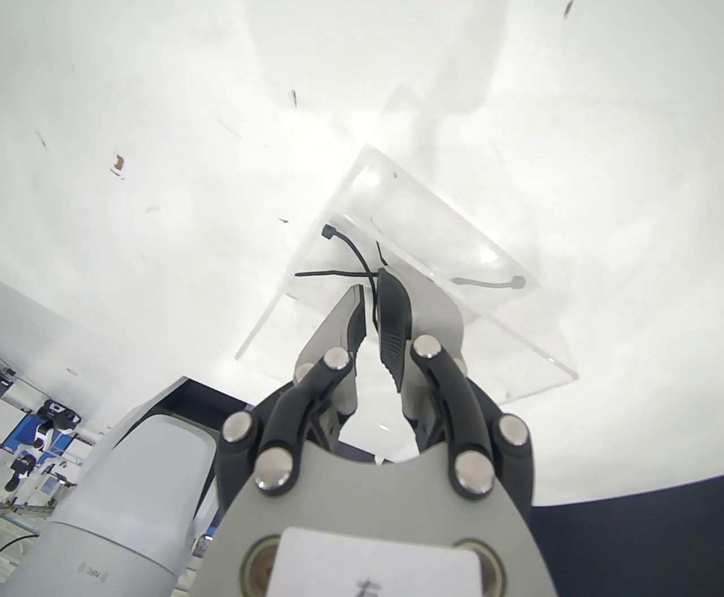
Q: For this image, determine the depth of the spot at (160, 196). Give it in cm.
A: Approximately 11.5 centimetres
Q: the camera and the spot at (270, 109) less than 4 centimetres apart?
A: No
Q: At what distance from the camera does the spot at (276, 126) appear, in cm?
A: Approximately 8.9 centimetres
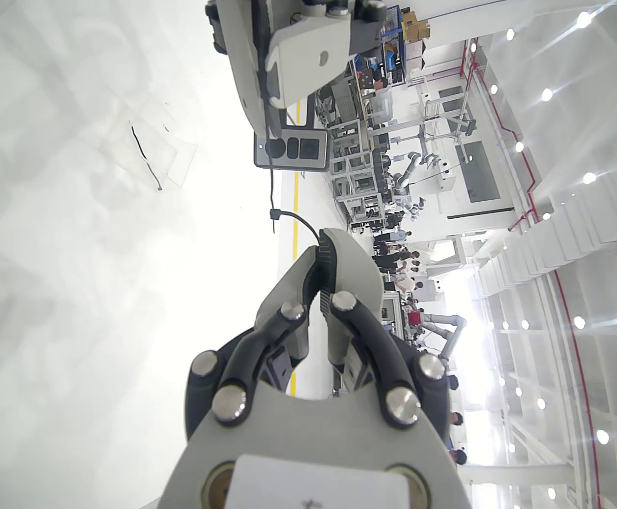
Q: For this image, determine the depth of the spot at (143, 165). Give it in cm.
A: Approximately 32.4 centimetres
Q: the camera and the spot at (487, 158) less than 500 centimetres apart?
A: No
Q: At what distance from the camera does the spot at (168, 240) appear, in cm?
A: Approximately 35.7 centimetres
